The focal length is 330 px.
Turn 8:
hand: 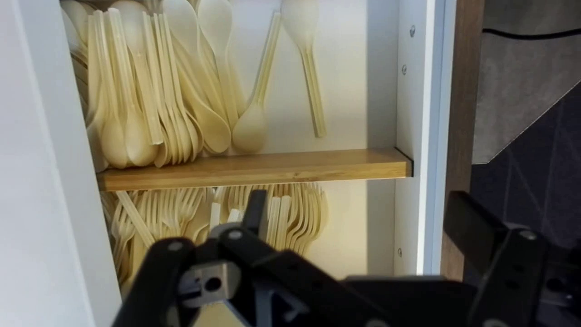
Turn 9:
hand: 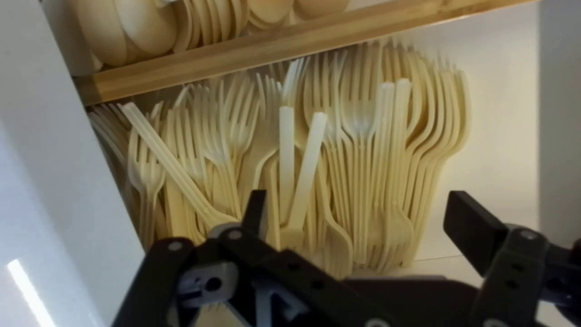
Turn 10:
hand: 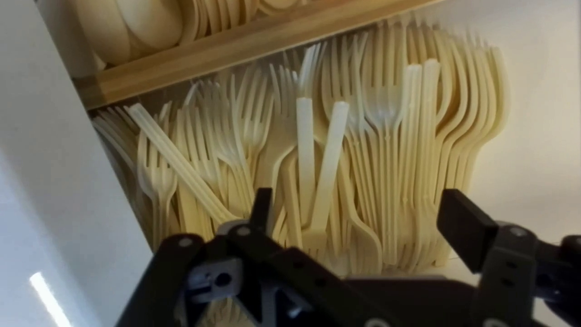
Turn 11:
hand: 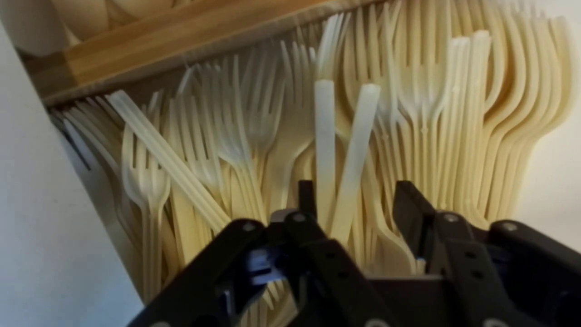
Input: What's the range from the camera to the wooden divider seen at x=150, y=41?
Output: 131 millimeters
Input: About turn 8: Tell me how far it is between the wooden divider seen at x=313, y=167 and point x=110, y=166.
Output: 210 millimeters
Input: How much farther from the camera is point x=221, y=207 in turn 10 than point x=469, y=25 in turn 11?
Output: 73 millimeters
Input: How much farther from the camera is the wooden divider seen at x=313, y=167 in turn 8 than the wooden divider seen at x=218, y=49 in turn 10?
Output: 154 millimeters
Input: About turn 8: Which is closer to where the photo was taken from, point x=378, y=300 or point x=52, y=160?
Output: point x=378, y=300
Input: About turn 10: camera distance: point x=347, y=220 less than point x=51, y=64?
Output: no
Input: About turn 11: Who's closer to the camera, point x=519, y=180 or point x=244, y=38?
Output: point x=244, y=38
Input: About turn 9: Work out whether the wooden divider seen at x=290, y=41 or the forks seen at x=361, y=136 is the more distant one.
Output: the forks
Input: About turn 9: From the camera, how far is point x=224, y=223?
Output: 258 millimeters
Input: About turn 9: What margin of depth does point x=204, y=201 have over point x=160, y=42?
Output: 54 millimeters
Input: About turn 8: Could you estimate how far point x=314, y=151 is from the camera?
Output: 368 millimeters
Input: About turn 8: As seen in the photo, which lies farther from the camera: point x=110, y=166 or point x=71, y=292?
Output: point x=110, y=166
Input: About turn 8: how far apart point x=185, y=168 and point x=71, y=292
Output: 137 millimeters
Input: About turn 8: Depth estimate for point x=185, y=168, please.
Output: 332 millimeters
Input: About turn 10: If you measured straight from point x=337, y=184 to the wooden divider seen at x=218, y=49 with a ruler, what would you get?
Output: 118 millimeters
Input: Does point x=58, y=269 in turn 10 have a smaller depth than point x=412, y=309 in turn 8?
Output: no
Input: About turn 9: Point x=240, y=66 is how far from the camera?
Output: 177 millimeters
